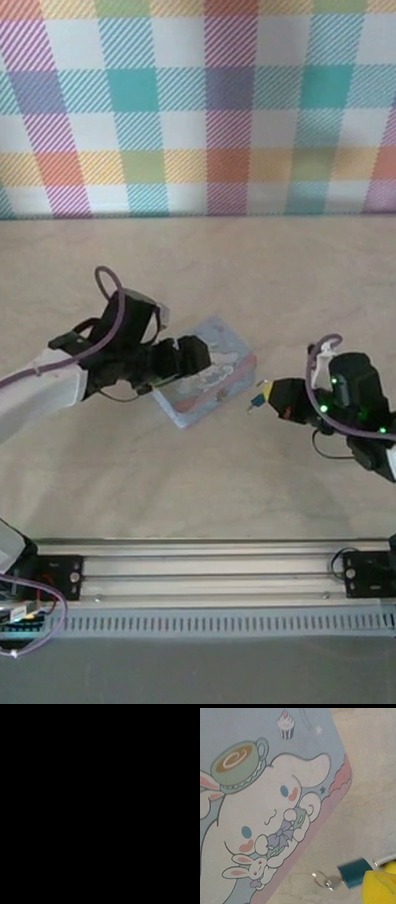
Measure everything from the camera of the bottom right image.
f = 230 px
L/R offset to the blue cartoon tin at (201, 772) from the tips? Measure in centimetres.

3.2 centimetres to the left, more or less.

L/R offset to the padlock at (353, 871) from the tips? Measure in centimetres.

7.0 centimetres to the right, more or less.

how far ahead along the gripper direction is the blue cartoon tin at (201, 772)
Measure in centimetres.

3.4 centimetres.

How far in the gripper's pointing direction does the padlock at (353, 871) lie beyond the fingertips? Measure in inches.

About 2.9 inches, forward only.

